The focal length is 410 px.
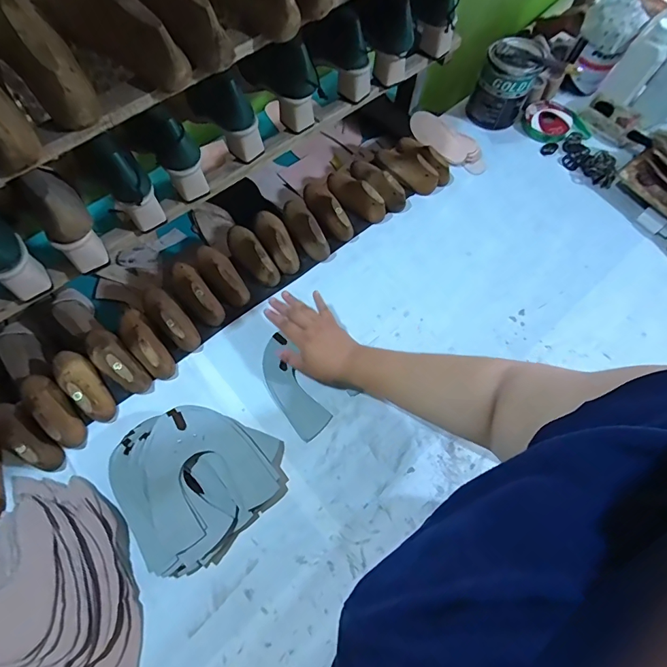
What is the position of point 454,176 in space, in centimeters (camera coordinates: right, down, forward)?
(24.2, -31.4, 82.1)

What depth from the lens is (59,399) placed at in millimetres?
623

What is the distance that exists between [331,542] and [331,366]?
9.80 inches

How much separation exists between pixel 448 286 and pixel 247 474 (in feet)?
1.525

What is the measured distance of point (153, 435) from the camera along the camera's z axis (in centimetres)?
55.4

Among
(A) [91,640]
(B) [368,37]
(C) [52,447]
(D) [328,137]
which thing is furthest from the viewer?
(D) [328,137]

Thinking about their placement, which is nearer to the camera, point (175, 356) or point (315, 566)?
point (315, 566)

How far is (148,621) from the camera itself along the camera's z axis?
0.542 m

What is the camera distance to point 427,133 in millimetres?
818

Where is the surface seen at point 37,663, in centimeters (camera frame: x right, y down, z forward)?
(-35.3, 39.3, 48.9)

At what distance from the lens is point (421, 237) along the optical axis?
2.537 feet

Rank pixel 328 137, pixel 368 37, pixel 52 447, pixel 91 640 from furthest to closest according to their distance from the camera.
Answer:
pixel 328 137 → pixel 368 37 → pixel 52 447 → pixel 91 640

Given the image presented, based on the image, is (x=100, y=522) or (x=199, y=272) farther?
(x=199, y=272)

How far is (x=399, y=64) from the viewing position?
28.23 inches

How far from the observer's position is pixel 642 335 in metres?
0.705

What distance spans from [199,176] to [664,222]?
2.730 ft

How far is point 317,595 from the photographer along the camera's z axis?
55.9 cm

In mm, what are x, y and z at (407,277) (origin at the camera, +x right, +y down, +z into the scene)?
(133, -101, 739)

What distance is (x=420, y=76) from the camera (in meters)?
0.964

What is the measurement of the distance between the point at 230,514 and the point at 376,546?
0.210 metres

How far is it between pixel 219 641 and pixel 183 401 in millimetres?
329

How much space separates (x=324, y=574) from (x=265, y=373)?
30.2 centimetres

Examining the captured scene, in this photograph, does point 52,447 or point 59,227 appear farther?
point 52,447
